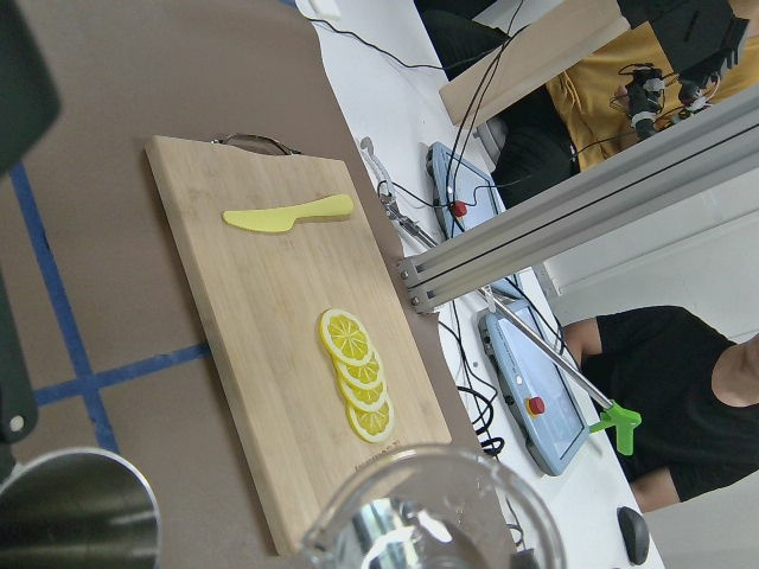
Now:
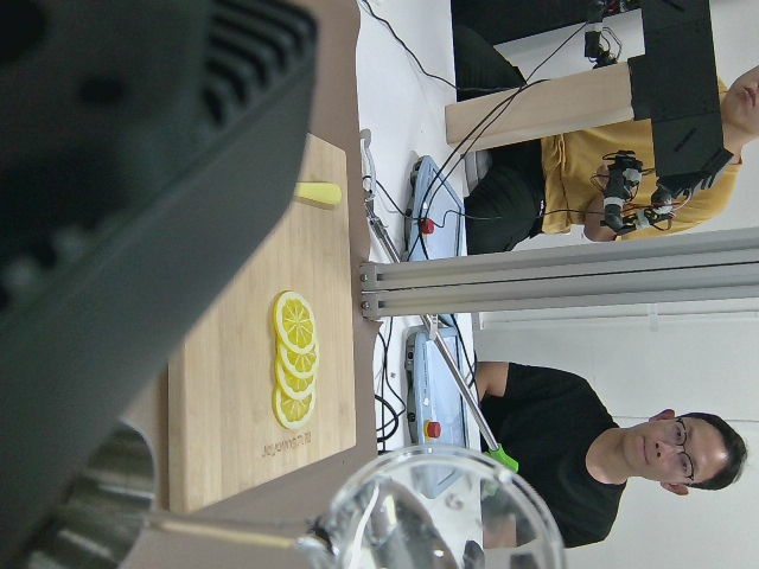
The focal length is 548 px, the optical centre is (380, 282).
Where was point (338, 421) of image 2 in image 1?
[425, 421]
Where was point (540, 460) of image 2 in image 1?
[663, 403]
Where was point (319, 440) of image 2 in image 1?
[411, 445]
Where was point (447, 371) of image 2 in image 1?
[531, 344]
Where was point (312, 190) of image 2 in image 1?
[321, 206]
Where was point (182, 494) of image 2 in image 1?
[284, 536]
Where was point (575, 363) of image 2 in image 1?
[667, 295]
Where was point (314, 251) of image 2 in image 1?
[344, 264]
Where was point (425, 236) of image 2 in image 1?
[460, 219]
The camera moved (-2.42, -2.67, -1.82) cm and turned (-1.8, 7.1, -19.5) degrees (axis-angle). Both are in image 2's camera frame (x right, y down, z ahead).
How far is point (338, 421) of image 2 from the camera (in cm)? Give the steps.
In image 1: (425, 421)
Lens distortion: small
With the camera's turn undone = (425, 421) rotated by (1.8, -7.1, 19.5) degrees = (312, 399)
Parallax in x = 312 − 338 = -26 px
Pixels from centre = 312 − 380 = -68 px
Depth = (focal length × move right − pixels from centre × move ahead) ÷ parallax = (548 × (-2.42) − (-68) × (-1.82)) ÷ (-26) = (-1326.16 − 123.76) ÷ (-26) = -1449.92 ÷ (-26) = 55.8 cm
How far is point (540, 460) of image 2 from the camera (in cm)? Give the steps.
In image 1: (663, 403)
Lens distortion: small
With the camera's turn undone = (663, 403) rotated by (1.8, -7.1, 19.5) degrees = (532, 451)
Parallax in y = 451 − 460 = -9 px, too small to triangulate
Depth ≈ 144.8 cm
